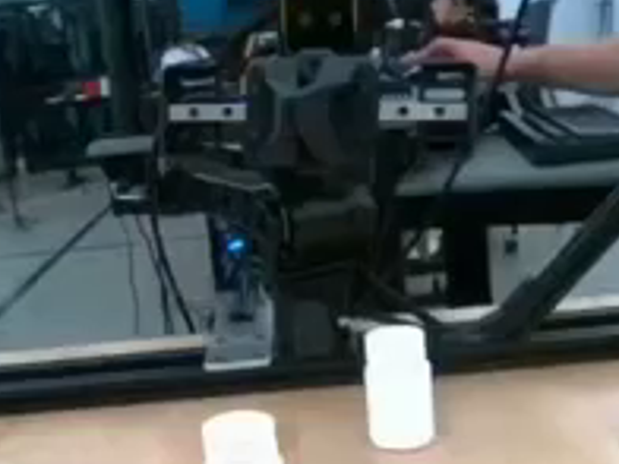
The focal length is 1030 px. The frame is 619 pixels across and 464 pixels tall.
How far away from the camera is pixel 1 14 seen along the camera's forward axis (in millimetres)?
4596

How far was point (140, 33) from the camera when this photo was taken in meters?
1.31

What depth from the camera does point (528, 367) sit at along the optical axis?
752mm

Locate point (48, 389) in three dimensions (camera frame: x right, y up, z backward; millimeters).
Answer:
(-199, -119, -754)

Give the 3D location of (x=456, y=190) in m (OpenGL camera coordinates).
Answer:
(0.162, 0.044, -1.199)

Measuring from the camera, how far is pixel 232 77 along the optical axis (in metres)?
0.64

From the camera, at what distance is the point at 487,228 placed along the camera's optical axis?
1217mm

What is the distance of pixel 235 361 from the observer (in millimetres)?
774

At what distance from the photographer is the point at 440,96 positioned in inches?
24.31

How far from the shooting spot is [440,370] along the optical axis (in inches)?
29.77

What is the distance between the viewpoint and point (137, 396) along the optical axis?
0.76 metres

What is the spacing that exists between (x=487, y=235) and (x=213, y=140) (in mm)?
673

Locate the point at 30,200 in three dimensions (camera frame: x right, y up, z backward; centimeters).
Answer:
(-130.8, 14.6, -470.9)
